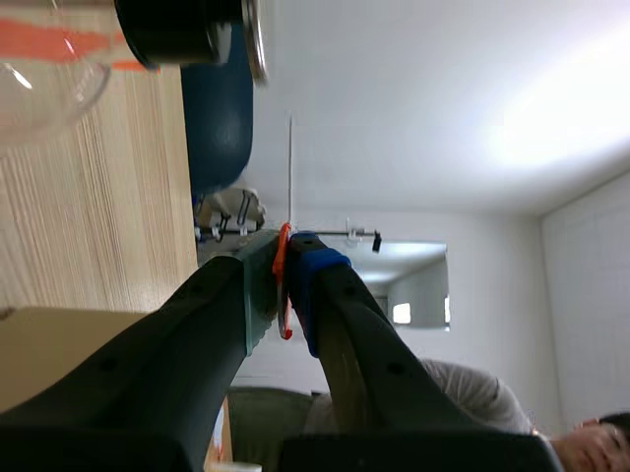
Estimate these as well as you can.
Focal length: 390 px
### Can you estimate how far the spot at (495, 327) is from the spot at (296, 81)? (in cm) Roughly is fine. Don't use digits.
one hundred ninety-six centimetres

### Give me the range from the camera to the spot at (537, 311). (in cm) Roughly is fine. Don't use digits.
two hundred forty-four centimetres

### i need the depth for the spot at (495, 327)
(in cm) Roughly is fine. Don't use digits.
two hundred forty-three centimetres

### Tell me how far into the scene the spot at (296, 81) sits, measured from the camera. (in cm) Roughly is fine. Don't use digits.
one hundred thirty-six centimetres

### What depth would a depth sensor at the camera report for the spot at (288, 73)? (in cm) Roughly is fine. Don't use digits.
one hundred thirty-three centimetres

